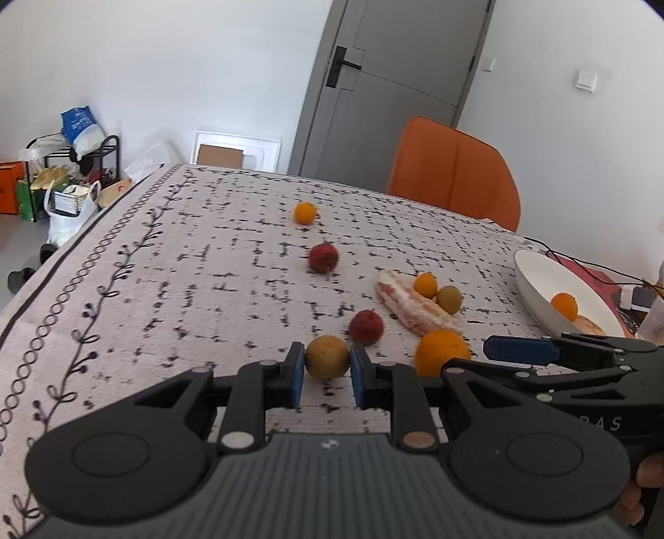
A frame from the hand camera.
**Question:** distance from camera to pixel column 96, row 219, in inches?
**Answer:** 9.5 inches

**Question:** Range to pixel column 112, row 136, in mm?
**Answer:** 1230 millimeters

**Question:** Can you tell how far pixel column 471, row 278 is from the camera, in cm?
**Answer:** 33.2 centimeters

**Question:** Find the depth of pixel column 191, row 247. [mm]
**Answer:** 249 millimeters

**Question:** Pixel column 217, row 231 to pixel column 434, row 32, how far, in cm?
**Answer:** 174.9 centimeters

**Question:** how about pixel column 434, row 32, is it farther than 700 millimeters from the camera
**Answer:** yes

